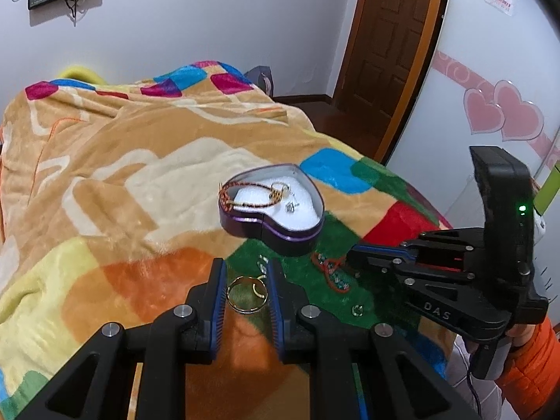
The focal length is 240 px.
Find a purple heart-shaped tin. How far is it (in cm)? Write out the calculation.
Position in the image: (236, 221)
Opposite edges: (223, 184), (323, 223)
Apparent size = √((323 - 223)² + (223 - 184)²) = 107 px
Actual size ≈ 10.2 cm
Distance from the camera = focal length · actual size / apparent size = 240 · 10.2 / 107 = 22.9 cm
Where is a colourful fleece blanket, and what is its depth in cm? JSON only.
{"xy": [111, 188], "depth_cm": 24.8}
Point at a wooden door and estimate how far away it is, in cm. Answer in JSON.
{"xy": [396, 31], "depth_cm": 118.3}
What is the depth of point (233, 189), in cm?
24.4
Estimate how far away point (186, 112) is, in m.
0.368
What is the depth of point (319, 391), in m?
0.045
